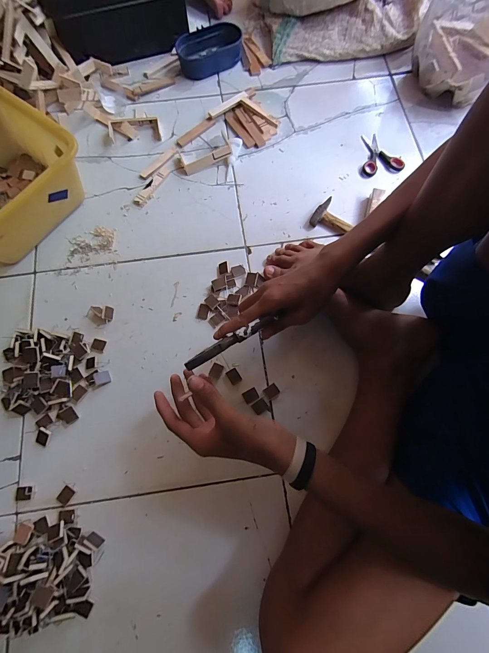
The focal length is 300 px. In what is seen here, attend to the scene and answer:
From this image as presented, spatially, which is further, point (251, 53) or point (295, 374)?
point (251, 53)

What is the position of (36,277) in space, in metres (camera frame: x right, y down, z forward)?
(-0.382, -0.090, 0.555)

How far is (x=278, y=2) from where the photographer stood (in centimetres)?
70.2

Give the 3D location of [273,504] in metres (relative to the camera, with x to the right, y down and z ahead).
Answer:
(0.043, 0.263, 0.447)

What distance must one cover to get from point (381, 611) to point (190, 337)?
0.426 m

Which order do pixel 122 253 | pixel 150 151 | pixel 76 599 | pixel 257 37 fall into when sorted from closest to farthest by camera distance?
pixel 76 599 → pixel 122 253 → pixel 150 151 → pixel 257 37

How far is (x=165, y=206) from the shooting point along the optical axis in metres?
0.601

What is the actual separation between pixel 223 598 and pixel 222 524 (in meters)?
0.088

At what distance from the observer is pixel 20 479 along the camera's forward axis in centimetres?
45.4

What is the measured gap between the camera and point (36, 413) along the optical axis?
1.568ft

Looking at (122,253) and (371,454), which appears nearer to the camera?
(371,454)

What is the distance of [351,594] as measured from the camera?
332 millimetres

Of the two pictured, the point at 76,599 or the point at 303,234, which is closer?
the point at 76,599

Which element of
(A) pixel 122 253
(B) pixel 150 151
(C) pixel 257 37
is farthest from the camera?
(C) pixel 257 37

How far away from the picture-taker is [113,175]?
623mm

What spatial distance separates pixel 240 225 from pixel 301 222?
12.1 centimetres

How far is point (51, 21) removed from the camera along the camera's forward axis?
0.603m

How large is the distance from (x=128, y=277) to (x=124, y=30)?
0.568 meters

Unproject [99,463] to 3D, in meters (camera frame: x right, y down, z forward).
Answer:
(-0.223, 0.210, 0.463)

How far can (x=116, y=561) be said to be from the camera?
424 millimetres

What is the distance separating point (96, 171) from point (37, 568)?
2.227 feet

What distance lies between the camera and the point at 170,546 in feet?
1.410

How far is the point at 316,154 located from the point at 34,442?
0.744 meters
